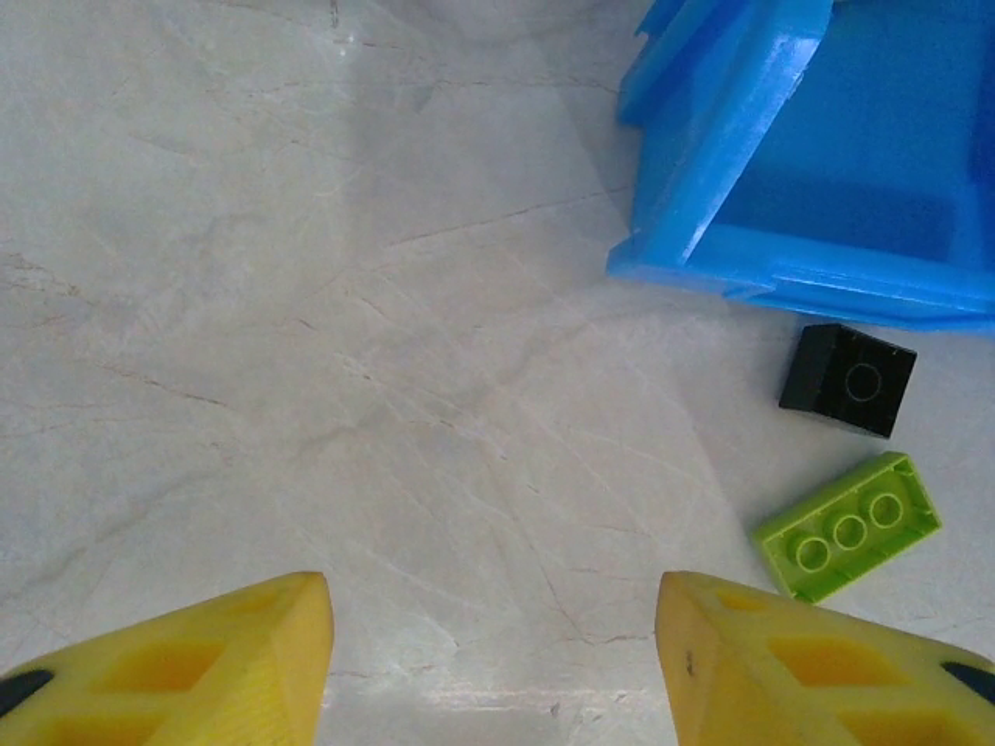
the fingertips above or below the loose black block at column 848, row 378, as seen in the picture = below
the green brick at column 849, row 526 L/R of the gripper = right
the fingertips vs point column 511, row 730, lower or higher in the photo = higher
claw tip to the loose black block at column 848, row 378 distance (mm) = 171
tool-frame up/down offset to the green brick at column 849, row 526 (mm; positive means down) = 77
